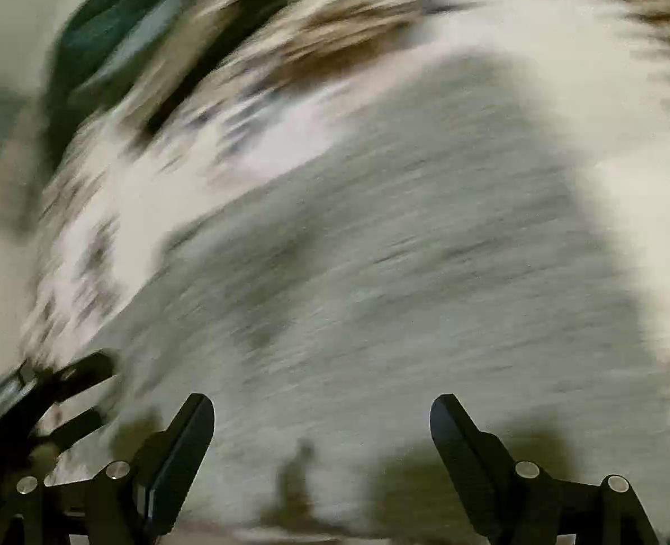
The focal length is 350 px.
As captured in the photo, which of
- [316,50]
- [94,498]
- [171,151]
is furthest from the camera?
[171,151]

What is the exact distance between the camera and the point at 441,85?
210mm

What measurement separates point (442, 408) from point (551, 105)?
0.196m

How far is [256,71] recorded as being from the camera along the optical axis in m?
0.342

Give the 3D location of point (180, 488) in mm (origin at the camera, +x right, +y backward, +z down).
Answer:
(-39, -68, 53)

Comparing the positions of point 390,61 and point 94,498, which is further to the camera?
point 390,61

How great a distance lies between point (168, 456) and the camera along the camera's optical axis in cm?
6.8

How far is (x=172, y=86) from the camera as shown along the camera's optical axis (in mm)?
404

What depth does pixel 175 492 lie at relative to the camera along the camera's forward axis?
6.5 cm

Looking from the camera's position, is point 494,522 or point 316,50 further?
point 316,50

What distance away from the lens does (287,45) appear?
12.72 inches

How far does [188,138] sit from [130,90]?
147 mm

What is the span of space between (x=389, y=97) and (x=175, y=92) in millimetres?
349

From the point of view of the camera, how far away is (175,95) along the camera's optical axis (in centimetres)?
41.8

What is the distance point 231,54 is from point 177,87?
0.297 ft

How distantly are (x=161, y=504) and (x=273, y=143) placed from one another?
284mm

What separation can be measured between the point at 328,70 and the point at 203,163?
16.5 centimetres

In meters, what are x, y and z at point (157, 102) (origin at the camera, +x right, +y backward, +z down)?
(-0.254, -0.414, -0.255)

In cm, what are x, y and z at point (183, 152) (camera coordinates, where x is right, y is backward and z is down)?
(-18.5, -38.2, -15.2)

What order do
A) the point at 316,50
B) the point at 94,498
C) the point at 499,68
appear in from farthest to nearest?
the point at 316,50, the point at 499,68, the point at 94,498

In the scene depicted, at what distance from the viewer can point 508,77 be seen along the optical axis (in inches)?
7.31

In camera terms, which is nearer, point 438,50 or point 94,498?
point 94,498

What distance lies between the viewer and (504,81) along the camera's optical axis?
0.187 metres
